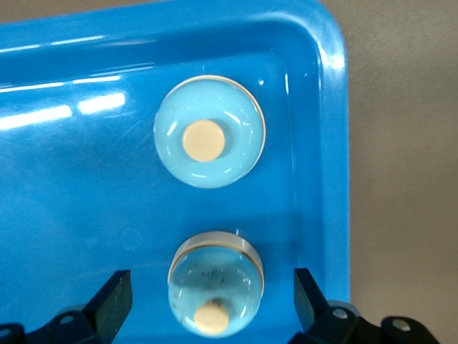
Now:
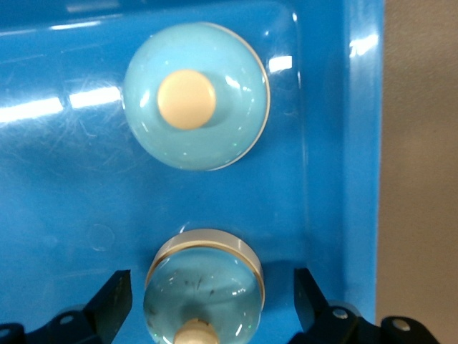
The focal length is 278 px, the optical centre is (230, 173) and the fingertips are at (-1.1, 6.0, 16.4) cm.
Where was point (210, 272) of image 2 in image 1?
[221, 266]
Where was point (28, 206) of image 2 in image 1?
[73, 214]
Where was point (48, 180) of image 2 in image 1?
[90, 194]
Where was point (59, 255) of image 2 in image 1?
[98, 254]
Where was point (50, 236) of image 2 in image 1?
[91, 239]
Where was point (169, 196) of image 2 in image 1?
[188, 205]
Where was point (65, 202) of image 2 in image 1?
[103, 211]
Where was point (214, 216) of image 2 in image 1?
[222, 221]
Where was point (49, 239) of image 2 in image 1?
[90, 241]
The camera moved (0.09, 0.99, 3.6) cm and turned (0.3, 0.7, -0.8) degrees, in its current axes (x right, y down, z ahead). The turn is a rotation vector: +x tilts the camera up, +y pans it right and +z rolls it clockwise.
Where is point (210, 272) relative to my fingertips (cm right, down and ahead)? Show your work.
Match in image 1: (221, 266)
Lens distortion: small
Corrected for the turn = (221, 266) rotated by (-0.3, -0.7, 0.8) degrees = (216, 268)
Parallax in x = 216 - 210 = 6 px, too small to triangulate
Estimated depth ≈ 12.3 cm
Right of the camera = (x - centre x) × depth / focal length = (210 - 230) × 12.3 / 278 = -0.9 cm
Down from the camera = (y - centre y) × depth / focal length = (272 - 173) × 12.3 / 278 = 4.4 cm
Offset = (right, down, depth) - fingertips = (-0.9, 4.4, 12.3) - (-1.1, 6.0, 16.4) = (0.2, -1.6, -4.1) cm
Between the fingers? no
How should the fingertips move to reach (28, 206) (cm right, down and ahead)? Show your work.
Match in image 1: (73, 214)
Lens distortion: small
Corrected for the turn = (73, 214) rotated by (-0.3, -0.7, 0.8) degrees = (68, 214)
Parallax in x = 68 - 28 = 40 px
Pixels from centre = 68 - 230 = -162 px
Depth = (focal length × move right - pixels from centre × move ahead) / parallax = (278 × 0.09 - (-162) × 3.6) / 40 = (25.02 - (-583.2)) / 40 = 608.22 / 40 = 15.2 cm
Right of the camera ≈ -11.2 cm
Down from the camera ≈ 1.9 cm
Offset = (right, down, depth) - fingertips = (-11.2, 1.9, 15.2) - (-1.1, 6.0, 16.4) = (-10.1, -4.1, -1.2) cm
Between the fingers? no
